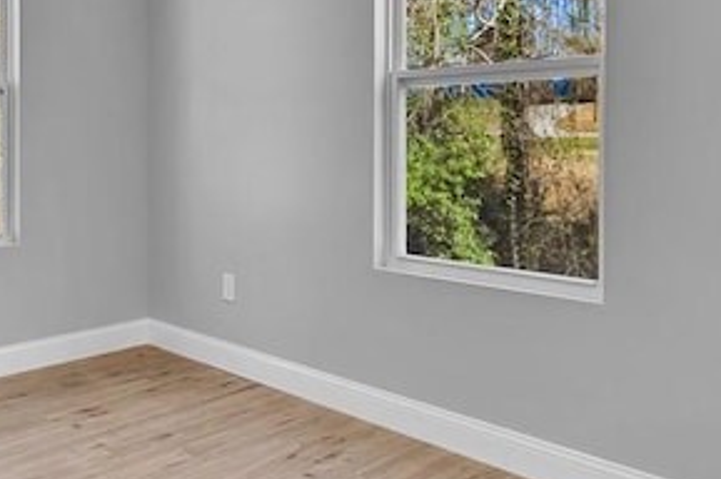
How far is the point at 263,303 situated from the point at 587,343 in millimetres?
1603

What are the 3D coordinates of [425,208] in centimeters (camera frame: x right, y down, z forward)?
(25, -14, 322)

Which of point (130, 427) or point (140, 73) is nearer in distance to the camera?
point (130, 427)

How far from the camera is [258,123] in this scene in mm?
3713

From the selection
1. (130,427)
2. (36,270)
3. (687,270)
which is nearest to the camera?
(687,270)

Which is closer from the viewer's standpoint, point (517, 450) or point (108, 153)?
point (517, 450)

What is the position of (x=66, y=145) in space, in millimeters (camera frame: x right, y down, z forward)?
(-1539, -486, 3885)

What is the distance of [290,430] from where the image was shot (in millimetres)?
3227

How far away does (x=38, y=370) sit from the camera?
3.83m

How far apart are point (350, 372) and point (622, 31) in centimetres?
176

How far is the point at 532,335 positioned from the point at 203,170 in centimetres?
195

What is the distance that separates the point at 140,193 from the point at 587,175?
2.54 meters

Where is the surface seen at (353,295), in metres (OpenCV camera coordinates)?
(-0.05, 0.23, 3.40)

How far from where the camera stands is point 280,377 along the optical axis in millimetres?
3702

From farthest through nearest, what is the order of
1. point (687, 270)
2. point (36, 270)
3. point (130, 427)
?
point (36, 270)
point (130, 427)
point (687, 270)

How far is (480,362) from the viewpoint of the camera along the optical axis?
300cm

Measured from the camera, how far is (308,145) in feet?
11.5

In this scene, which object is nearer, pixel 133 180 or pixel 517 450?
pixel 517 450

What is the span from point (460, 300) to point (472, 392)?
0.34m

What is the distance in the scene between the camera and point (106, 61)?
159 inches

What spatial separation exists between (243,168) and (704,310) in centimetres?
214

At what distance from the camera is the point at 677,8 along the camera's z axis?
95.4 inches

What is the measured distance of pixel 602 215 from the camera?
2645 mm
